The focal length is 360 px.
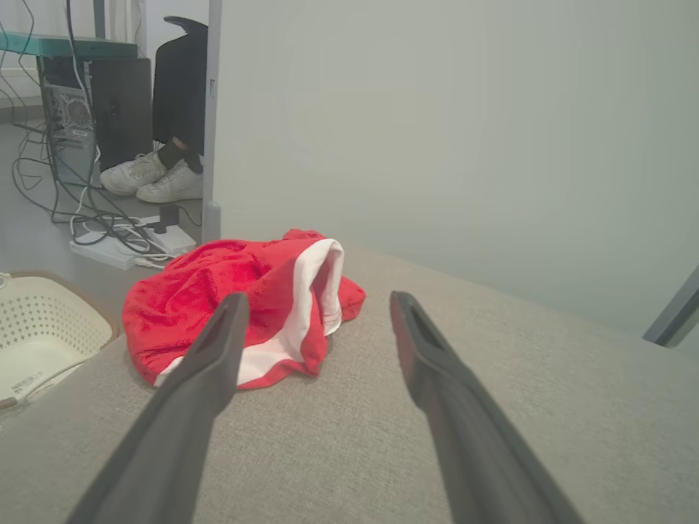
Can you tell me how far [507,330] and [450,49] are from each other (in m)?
0.478

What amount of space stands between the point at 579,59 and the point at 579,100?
0.059m

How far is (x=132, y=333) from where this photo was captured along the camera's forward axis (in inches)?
8.88

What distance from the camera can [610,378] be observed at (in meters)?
0.333

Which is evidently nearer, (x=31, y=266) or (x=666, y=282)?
(x=666, y=282)

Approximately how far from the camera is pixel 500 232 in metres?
0.692

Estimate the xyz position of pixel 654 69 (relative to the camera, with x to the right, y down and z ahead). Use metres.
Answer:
(0.453, -0.286, 0.546)

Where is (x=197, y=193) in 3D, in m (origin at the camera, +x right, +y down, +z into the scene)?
(-0.640, -0.287, 1.466)

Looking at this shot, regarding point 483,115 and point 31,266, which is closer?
point 483,115

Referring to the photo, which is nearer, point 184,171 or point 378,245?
point 378,245

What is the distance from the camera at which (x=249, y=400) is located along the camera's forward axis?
0.756ft

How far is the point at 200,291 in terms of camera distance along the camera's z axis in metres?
0.280

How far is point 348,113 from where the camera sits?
0.679 m

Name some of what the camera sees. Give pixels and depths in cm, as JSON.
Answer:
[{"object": "garment", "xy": [270, 291], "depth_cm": 26.2}, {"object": "pale wall", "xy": [476, 131], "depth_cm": 63.9}]

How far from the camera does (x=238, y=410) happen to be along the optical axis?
222mm

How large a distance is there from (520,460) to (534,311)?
0.423m

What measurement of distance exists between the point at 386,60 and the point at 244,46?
10.95 inches

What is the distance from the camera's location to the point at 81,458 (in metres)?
0.180
